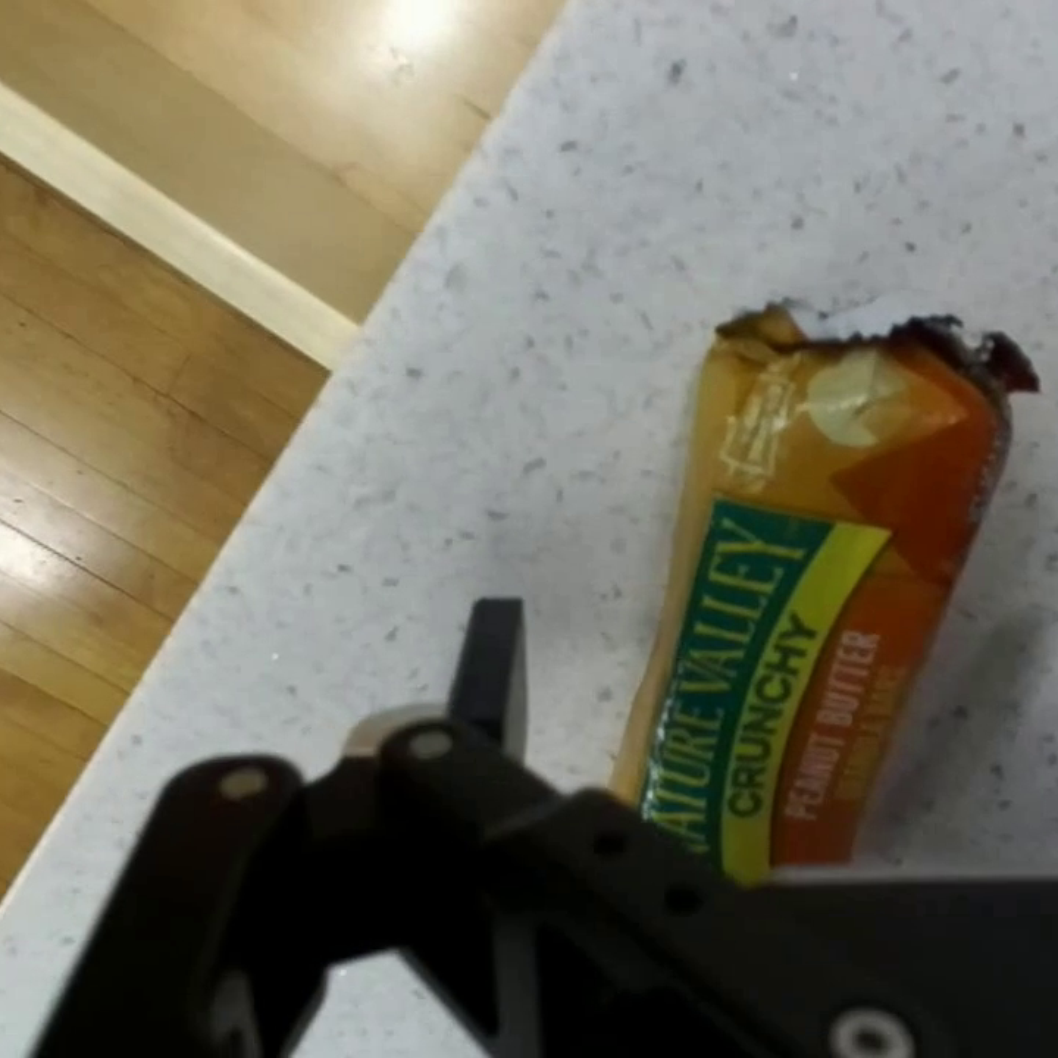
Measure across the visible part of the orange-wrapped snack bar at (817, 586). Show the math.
True size: about 4.0 cm
Edge pixels: (677, 530), (933, 632)
Size in the image = sqrt((933 - 677)^2 + (632 - 530)^2) = 276 px
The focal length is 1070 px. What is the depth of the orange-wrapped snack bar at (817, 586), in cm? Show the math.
Distance = focal length * true size / size in the image = 1070 * 4.0 / 276 = 15.5 cm
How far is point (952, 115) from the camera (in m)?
0.15
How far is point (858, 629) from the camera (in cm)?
15.3
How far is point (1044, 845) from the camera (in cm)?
19.9
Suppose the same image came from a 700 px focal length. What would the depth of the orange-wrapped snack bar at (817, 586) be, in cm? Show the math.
Distance = focal length * true size / size in the image = 700 * 4.0 / 276 = 10.1 cm
